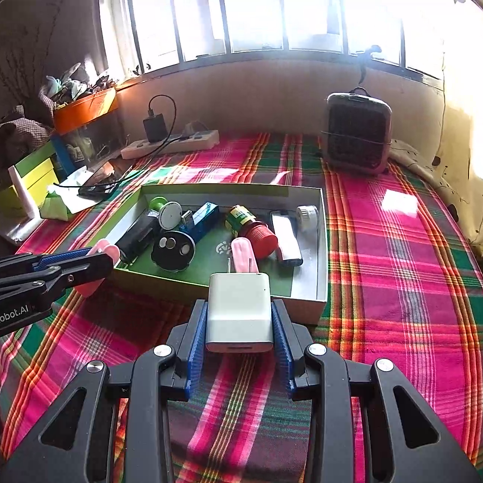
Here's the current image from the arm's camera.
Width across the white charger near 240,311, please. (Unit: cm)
3.2 cm
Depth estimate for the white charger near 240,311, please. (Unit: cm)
11.0 cm
